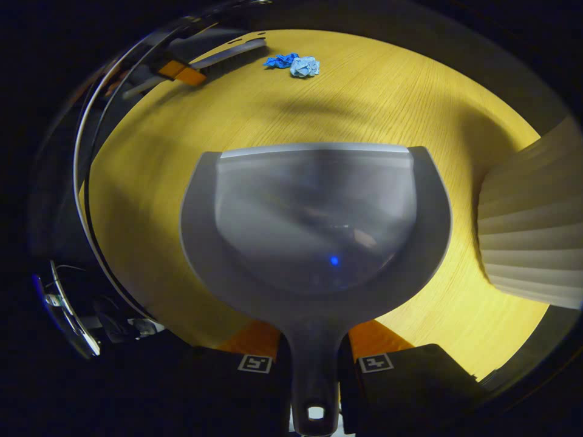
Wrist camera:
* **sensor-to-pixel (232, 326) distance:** 173 mm
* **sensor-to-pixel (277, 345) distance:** 82 mm
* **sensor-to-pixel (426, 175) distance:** 137 mm
